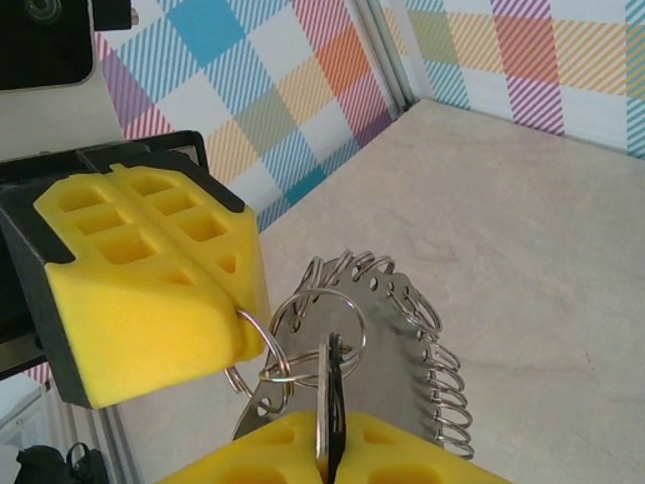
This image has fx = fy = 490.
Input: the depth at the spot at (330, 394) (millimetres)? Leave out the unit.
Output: 79
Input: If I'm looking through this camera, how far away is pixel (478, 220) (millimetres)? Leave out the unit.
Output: 635
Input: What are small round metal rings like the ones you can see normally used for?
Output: They are normally used to hold keys or other small items together.
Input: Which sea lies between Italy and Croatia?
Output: The Adriatic Sea
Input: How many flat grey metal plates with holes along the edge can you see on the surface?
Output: There is one flat grey metal plate.
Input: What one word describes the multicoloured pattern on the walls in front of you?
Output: Checkered
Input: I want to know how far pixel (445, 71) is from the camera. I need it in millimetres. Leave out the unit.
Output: 796
